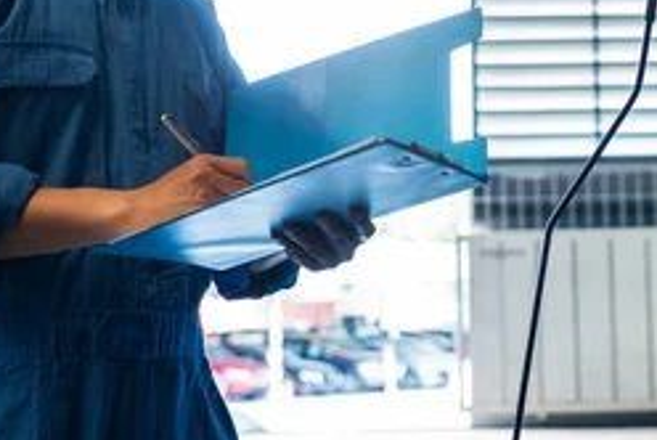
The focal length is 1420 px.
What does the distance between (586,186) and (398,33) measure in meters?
9.45

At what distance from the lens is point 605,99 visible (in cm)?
1082

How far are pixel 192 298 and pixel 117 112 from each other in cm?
25

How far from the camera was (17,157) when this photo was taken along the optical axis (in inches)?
68.4

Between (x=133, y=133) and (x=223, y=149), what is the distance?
17 centimetres

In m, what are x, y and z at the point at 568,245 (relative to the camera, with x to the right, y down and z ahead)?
(1.78, 0.19, 10.51)

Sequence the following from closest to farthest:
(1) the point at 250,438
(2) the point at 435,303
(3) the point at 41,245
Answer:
(3) the point at 41,245, (1) the point at 250,438, (2) the point at 435,303

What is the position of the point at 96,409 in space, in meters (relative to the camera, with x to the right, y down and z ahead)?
(-0.26, 0.21, 1.65)

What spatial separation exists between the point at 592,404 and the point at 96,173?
910 centimetres

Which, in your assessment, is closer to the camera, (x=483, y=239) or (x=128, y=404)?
(x=128, y=404)

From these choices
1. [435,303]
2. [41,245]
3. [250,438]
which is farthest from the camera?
[435,303]

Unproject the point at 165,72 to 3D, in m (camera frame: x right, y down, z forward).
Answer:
(-0.21, -0.19, 1.85)

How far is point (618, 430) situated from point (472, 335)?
127cm

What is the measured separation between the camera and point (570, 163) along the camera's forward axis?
10804mm

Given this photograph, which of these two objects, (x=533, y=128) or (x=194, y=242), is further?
(x=533, y=128)

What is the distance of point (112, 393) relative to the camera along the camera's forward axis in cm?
167

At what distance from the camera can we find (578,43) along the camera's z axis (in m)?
10.7

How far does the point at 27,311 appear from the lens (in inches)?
65.3

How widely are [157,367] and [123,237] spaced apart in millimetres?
281

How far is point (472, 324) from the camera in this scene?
1063 centimetres

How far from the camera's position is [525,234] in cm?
1065

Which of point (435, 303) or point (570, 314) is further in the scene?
point (435, 303)

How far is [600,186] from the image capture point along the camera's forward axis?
35.3 ft
